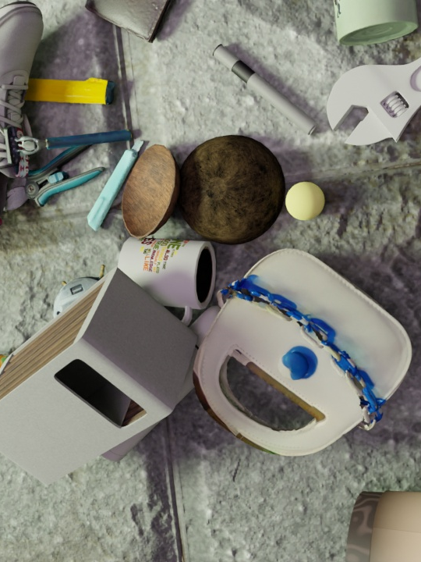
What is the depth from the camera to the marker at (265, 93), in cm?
76.5
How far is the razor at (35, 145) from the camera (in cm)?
81.3
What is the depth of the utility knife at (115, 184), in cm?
84.0
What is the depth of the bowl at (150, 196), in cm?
79.5
